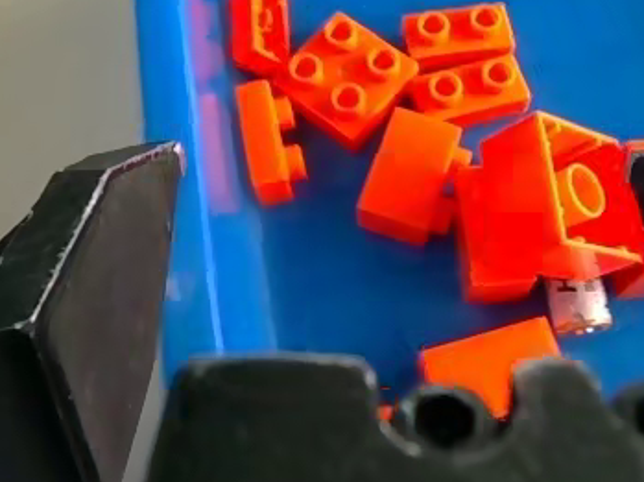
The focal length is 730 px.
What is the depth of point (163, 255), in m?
0.093
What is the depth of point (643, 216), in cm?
10.0
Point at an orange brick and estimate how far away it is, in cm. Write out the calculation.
Location: (347, 78)
Edge pixels: (304, 47), (391, 112)
Apparent span = sqrt((391 - 304)^2 + (112 - 47)^2) = 109 px
True span: about 3.1 cm
Distance from the camera = focal length * true span / apparent span = 730 * 3.1 / 109 = 20.8 cm
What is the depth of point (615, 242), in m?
0.158
